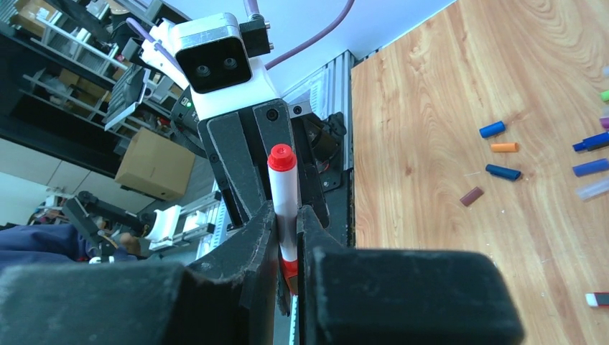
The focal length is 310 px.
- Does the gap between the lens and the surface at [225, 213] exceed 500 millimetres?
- yes
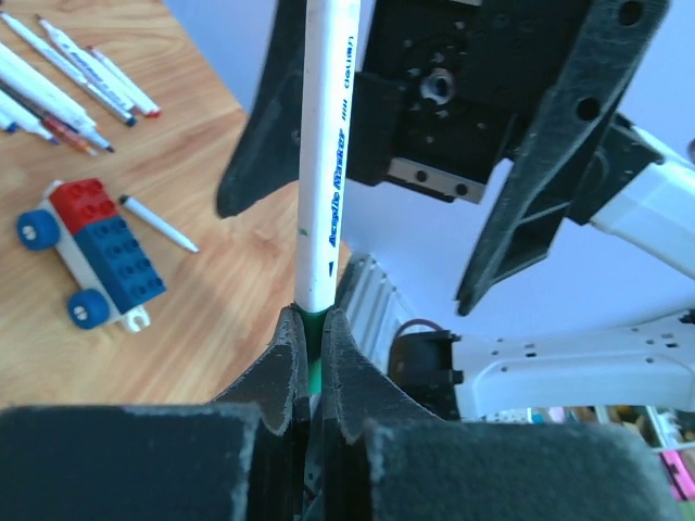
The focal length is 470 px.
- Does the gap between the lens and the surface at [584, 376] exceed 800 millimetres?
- no
